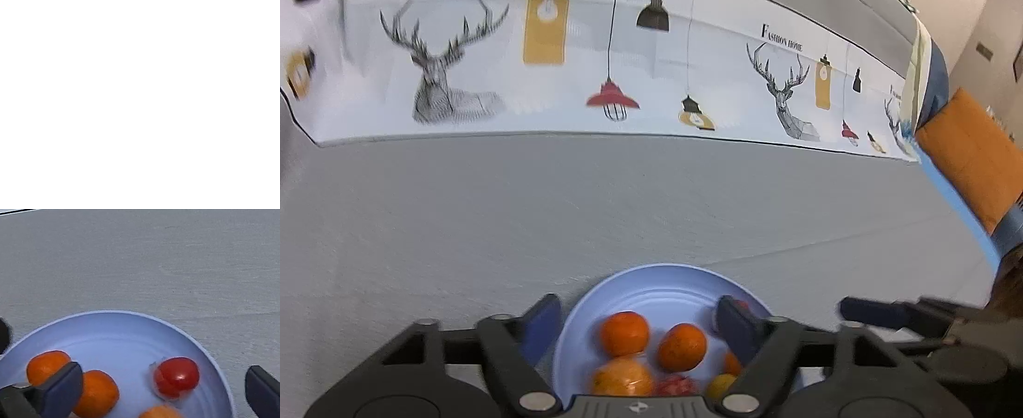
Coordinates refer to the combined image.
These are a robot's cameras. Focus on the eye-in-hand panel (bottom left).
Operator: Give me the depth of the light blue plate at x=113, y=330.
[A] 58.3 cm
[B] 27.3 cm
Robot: [B] 27.3 cm
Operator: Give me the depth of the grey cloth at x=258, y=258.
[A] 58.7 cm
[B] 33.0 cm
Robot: [B] 33.0 cm
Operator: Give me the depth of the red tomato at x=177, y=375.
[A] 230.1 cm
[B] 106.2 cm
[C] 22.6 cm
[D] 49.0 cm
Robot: [C] 22.6 cm
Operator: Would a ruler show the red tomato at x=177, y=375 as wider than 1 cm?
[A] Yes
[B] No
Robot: [A] Yes
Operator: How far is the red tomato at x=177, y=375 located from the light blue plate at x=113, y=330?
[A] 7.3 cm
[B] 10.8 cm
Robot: [A] 7.3 cm
